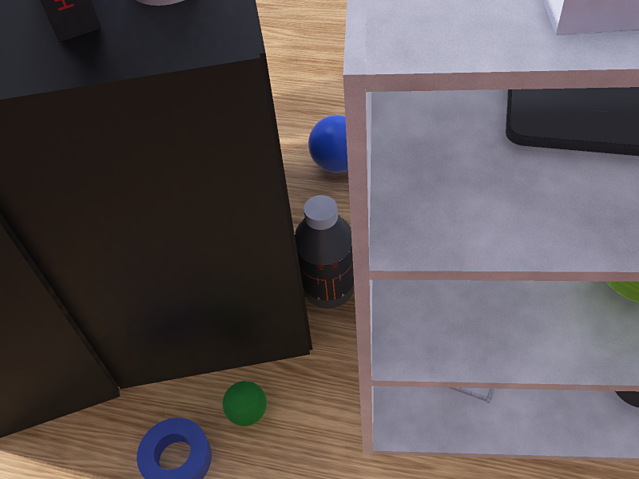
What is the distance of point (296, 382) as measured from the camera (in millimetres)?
640

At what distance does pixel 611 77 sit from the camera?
0.864 ft

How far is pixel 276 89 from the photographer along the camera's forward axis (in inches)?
35.66

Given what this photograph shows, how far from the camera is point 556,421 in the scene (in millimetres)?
591

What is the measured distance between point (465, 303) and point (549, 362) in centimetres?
7.3

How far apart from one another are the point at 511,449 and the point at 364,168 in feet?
1.22

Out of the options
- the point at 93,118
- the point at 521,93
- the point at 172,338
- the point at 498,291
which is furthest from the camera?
the point at 172,338

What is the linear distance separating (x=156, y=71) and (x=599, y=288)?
35.7cm

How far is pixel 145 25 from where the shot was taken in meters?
0.41

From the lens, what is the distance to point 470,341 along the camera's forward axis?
494mm

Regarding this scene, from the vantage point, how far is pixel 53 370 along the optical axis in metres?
0.57

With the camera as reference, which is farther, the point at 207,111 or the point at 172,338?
the point at 172,338

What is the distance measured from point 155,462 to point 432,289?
0.28 m

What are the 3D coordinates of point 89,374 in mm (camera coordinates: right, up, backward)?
(-203, -118, -596)

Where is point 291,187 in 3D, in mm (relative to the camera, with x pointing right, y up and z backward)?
(-32, 61, -795)

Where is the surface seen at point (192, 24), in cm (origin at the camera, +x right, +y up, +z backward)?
(-7.7, 13.0, -40.9)

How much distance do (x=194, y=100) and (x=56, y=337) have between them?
0.839 feet

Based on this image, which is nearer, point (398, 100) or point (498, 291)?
point (398, 100)

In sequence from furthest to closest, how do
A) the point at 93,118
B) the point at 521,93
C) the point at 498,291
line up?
the point at 498,291
the point at 521,93
the point at 93,118

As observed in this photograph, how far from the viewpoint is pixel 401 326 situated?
0.51 metres

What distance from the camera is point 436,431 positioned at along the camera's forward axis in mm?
592

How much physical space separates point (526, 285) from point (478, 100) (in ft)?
0.50
